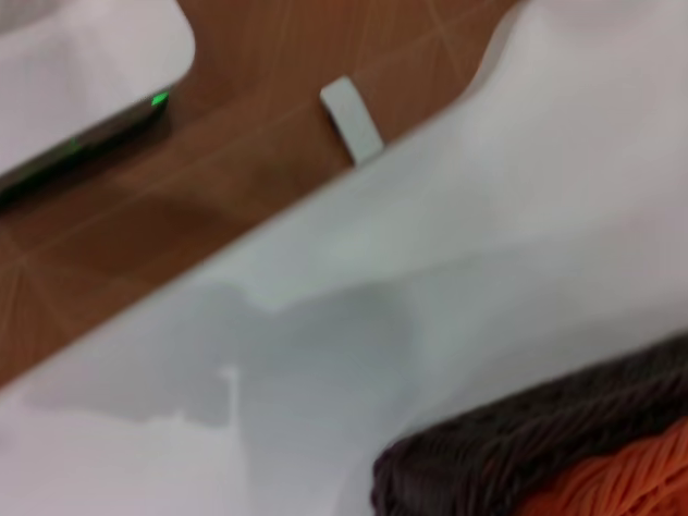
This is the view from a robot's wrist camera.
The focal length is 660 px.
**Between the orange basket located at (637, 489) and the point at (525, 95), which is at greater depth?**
My answer is the point at (525, 95).

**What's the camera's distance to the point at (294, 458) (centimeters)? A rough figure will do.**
27 cm from the camera.

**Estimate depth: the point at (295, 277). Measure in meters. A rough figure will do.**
0.27 m or so.

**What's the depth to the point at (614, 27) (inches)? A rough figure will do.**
I'd estimate 13 in.

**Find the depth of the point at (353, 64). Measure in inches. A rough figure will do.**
Its depth is about 11 in.

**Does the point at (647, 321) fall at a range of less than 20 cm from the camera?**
Nope.

